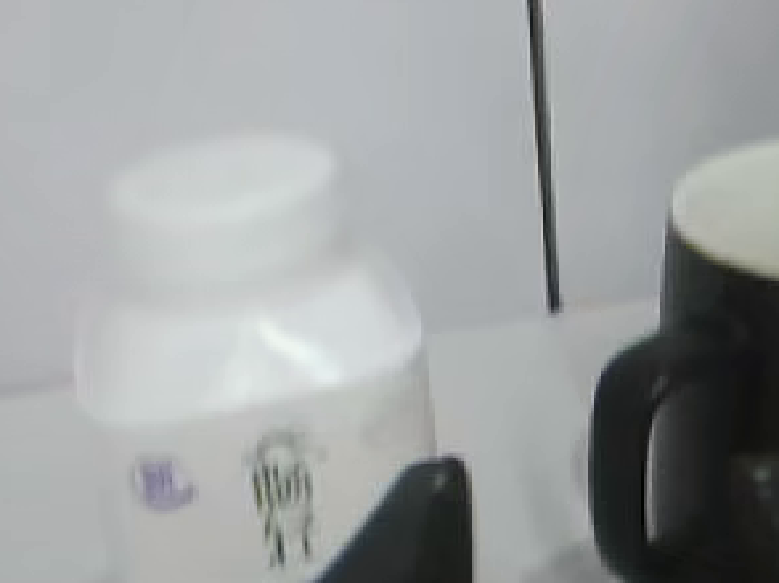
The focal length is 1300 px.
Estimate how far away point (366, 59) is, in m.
0.394
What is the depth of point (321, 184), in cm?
21.6
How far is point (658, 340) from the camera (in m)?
0.255
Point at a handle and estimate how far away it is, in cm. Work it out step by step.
Location: (679, 356)
Endpoints: (621, 577), (674, 333)
Size in the image = √((674 - 621)² + (577 - 333)²) = 250 px
True size ≈ 5.0 cm
Depth = focal length × true size / size in the image = 1300 × 5.0 / 250 = 26.0 cm
